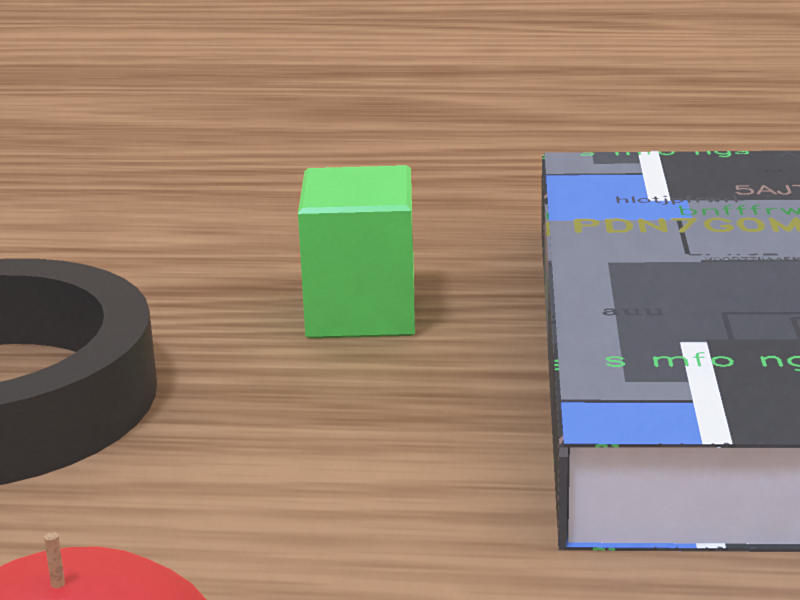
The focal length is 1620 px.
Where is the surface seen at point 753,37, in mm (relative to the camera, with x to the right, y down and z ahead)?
(176, -131, 807)

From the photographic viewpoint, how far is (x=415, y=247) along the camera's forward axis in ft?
1.890

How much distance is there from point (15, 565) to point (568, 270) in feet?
0.738

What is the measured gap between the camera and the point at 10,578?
0.293 meters

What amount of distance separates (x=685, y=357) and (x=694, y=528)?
0.050 m

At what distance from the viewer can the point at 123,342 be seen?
1.503 feet

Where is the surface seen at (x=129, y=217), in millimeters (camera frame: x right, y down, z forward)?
(-102, -31, 611)

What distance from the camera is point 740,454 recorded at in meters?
0.387

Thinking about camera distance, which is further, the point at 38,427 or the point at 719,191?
the point at 719,191

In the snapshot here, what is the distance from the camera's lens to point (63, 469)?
1.451ft

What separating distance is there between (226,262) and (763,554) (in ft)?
0.793

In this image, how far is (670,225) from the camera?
0.508 m

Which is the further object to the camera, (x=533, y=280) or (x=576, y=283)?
(x=533, y=280)

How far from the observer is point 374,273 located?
0.500 m

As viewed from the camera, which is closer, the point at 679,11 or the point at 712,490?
the point at 712,490

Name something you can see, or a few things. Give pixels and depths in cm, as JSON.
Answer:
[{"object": "block", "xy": [357, 252], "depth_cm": 49.8}]

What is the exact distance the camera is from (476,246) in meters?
0.575

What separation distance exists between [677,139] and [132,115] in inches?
9.50
